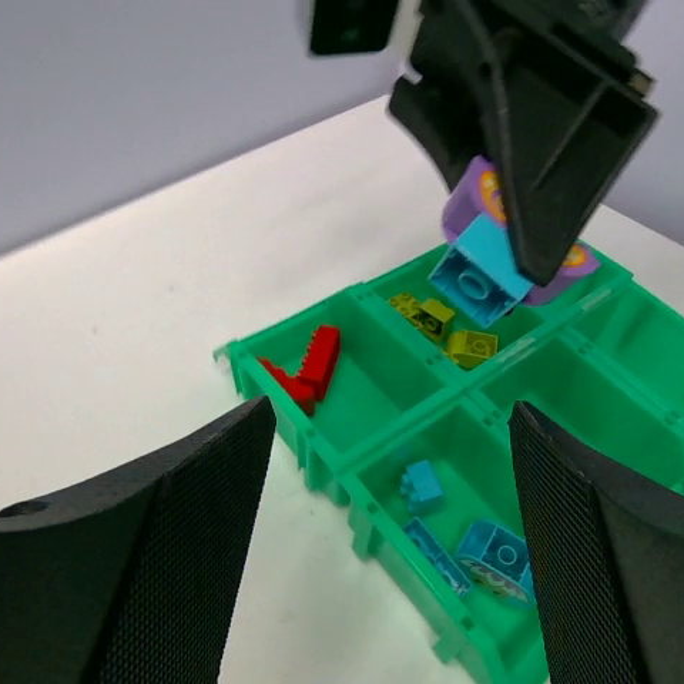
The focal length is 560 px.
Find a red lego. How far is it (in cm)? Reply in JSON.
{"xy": [322, 352], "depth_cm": 48.8}
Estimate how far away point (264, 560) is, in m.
0.401
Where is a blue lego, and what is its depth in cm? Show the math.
Pixel: (478, 277)
Endpoints: (452, 242), (516, 303)
Size in pixels = √((516 - 452)² + (303 - 242)²) = 88 px
Actual size ≈ 3.2 cm
Depth = focal length · actual size / size in pixels = 560 · 3.2 / 88 = 20.4 cm
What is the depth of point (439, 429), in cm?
42.7
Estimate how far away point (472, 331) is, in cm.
54.2
